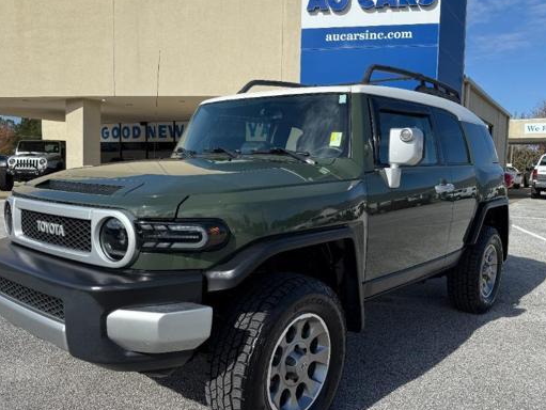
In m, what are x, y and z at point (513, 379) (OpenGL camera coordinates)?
(1.59, -1.16, -3.45)

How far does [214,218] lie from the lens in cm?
236

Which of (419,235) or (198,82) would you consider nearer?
(419,235)

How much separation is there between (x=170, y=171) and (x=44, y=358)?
177 centimetres

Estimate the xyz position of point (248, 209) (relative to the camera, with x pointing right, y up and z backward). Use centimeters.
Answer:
(-11, -2, -246)

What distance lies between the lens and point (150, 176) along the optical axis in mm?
2713

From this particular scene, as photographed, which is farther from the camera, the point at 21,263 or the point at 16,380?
the point at 16,380

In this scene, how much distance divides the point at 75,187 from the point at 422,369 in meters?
2.52

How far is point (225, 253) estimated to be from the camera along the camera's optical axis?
238 centimetres

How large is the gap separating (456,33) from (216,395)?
16.7 metres

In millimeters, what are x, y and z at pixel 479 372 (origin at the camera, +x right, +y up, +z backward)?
(1407, -1141, -3559)

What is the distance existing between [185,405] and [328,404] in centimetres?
83

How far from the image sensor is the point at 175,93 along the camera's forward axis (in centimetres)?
1726

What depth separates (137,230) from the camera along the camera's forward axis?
2.32 m

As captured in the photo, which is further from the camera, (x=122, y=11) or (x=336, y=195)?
(x=122, y=11)

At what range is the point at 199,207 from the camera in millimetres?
2357

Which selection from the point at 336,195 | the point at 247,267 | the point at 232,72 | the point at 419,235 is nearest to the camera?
the point at 247,267

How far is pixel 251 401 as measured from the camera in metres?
2.43

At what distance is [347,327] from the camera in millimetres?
3236

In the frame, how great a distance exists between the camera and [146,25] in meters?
17.2

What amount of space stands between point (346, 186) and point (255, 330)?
1053 millimetres

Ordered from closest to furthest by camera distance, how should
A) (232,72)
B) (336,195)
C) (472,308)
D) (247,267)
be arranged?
(247,267) < (336,195) < (472,308) < (232,72)

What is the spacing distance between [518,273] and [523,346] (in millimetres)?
2926
